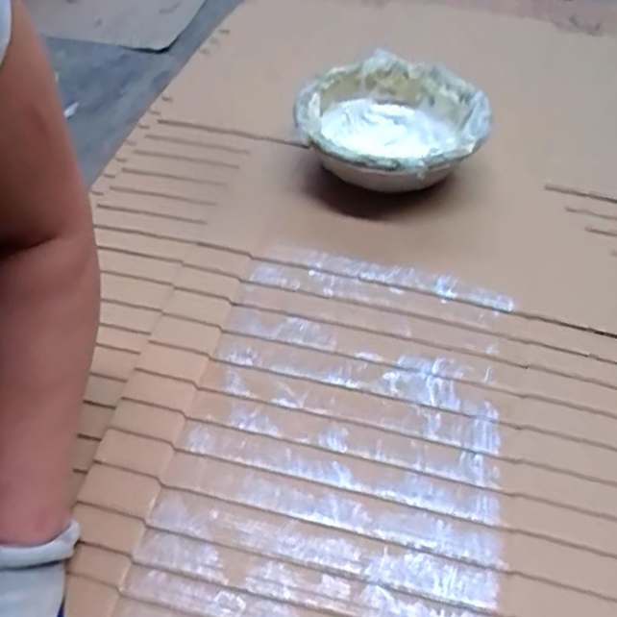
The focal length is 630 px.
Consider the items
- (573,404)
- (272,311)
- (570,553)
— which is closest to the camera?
(570,553)

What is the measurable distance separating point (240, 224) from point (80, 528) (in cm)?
32.5

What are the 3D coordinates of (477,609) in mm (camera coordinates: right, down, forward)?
(113, 201, 422)

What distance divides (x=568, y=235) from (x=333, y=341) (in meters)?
0.27

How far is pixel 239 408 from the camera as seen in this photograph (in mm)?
510

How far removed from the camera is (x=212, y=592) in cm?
43.6

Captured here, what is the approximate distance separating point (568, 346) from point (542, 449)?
0.10 m

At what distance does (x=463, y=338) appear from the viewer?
0.54 m

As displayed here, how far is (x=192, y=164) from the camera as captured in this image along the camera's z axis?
0.71m

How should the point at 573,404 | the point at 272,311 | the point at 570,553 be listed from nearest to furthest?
the point at 570,553, the point at 573,404, the point at 272,311

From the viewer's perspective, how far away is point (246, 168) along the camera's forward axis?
0.70 meters

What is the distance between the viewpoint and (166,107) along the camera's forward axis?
78.1cm

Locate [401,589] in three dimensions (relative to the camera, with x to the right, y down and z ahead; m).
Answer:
(0.063, 0.191, 0.429)

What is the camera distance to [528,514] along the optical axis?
456 mm

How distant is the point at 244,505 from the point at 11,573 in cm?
15.8

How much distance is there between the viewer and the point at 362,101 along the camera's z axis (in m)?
0.73

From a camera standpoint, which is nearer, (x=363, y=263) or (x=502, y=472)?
(x=502, y=472)

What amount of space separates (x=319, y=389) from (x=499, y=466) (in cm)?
14.9

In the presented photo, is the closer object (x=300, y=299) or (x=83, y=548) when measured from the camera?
(x=83, y=548)

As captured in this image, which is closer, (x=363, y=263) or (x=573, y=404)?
(x=573, y=404)

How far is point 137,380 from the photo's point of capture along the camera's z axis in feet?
1.77

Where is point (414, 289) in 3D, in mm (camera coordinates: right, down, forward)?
(96, -17, 570)

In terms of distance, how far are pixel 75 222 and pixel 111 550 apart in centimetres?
23.9
